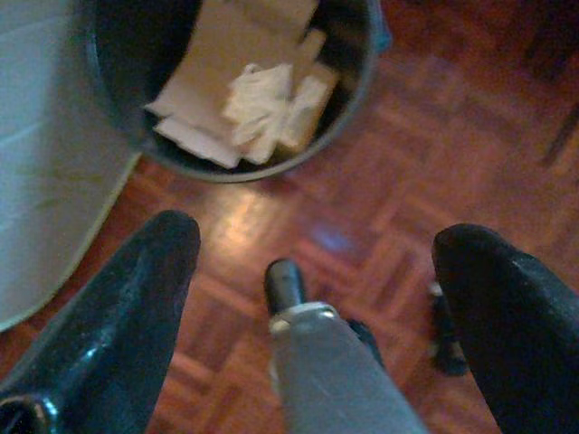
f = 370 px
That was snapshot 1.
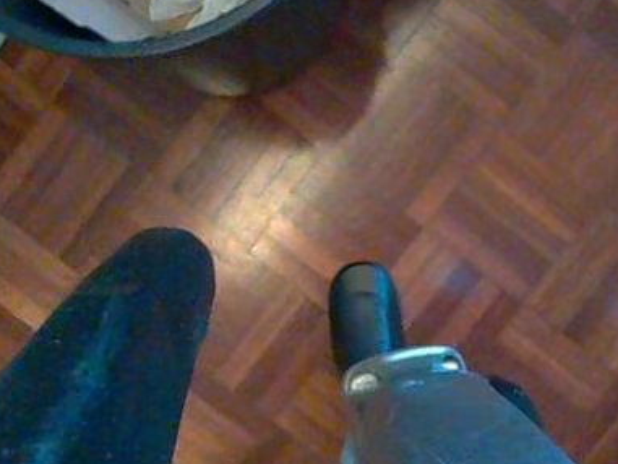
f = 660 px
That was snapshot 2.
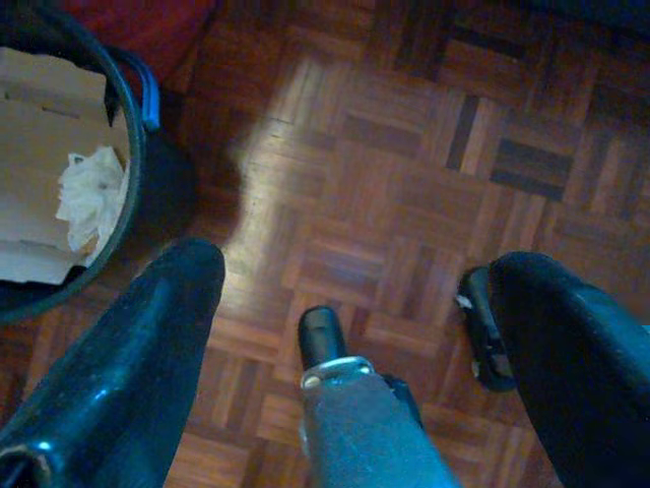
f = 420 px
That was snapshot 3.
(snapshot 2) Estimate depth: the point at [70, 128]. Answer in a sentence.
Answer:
Seen from the camera, the point at [70, 128] lies at a depth of 0.667 m.
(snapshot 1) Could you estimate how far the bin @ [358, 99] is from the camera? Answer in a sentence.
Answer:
The distance between the lens and the bin @ [358, 99] is 0.345 m.
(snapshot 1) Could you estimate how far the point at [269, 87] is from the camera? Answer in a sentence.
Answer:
The z-distance from the camera to the point at [269, 87] is 0.477 m.
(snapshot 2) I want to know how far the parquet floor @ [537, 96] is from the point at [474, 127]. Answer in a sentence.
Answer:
The distance of the parquet floor @ [537, 96] from the point at [474, 127] is about 0.069 m.
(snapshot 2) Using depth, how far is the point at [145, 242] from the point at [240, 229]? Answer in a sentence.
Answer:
Measured point to point, the point at [145, 242] and the point at [240, 229] are 0.559 m apart.
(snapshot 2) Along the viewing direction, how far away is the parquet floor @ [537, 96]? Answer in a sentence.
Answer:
The camera sees the parquet floor @ [537, 96] at a depth of 0.618 m.
